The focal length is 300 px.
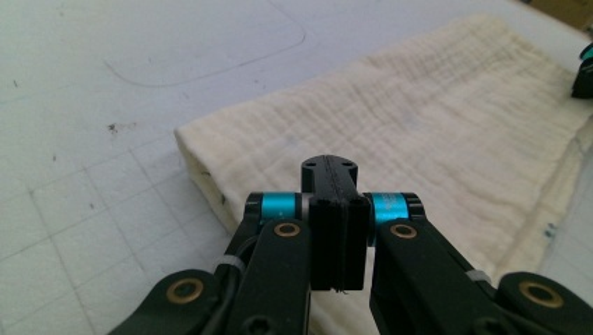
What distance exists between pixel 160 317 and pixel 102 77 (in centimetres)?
16.6

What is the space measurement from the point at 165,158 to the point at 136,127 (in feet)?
0.083

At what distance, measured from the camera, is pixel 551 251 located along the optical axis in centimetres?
15.6

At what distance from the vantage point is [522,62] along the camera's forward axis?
0.294 m

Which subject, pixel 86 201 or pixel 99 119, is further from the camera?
pixel 99 119

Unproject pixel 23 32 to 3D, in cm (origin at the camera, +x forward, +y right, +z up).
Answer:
(17.8, -16.2, 8.0)

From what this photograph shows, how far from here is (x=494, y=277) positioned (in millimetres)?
137

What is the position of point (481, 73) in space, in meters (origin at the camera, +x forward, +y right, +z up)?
(0.263, 0.162, 0.083)

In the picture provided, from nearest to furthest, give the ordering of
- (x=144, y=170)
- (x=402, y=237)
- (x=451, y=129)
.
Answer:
(x=402, y=237) < (x=144, y=170) < (x=451, y=129)

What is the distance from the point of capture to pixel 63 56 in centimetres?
17.3

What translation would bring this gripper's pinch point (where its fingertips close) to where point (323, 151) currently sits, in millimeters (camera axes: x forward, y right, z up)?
(51, 5, 16)

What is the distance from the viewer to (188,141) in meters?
0.133

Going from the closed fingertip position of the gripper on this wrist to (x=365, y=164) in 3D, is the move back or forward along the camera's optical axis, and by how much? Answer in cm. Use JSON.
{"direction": "forward", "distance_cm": 5.5}

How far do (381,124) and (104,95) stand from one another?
0.159 meters

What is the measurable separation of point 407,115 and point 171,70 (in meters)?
0.154

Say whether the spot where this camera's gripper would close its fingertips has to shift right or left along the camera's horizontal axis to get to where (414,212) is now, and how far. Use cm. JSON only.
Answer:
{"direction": "right", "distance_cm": 2.2}

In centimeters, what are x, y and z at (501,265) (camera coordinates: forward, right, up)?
(14.5, 9.8, -4.7)

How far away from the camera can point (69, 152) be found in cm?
13.6

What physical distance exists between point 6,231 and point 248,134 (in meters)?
0.099

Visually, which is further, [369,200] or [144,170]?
[144,170]

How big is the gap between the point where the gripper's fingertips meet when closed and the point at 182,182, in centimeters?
6.7

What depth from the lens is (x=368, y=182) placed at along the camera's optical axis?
16.1 cm

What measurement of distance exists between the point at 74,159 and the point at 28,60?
0.080 metres

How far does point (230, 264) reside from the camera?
2.61 inches

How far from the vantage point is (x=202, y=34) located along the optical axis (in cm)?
21.4

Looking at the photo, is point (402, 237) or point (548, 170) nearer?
point (402, 237)

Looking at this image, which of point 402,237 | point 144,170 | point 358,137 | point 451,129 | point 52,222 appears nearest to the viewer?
point 402,237
